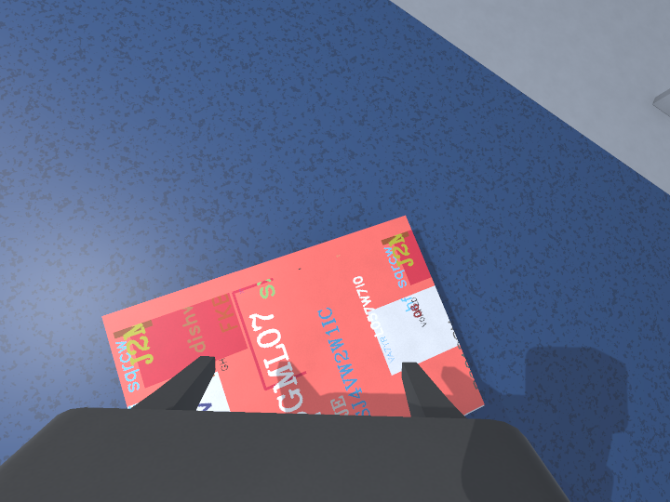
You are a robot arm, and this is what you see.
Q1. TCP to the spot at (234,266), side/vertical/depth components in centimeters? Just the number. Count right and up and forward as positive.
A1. (-5.7, +1.5, +10.0)

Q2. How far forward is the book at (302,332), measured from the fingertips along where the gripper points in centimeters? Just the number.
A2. 6.3

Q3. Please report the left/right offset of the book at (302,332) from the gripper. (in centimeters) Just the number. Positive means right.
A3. -0.8

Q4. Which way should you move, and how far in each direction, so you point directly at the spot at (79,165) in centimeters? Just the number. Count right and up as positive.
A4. (-15.8, +8.2)

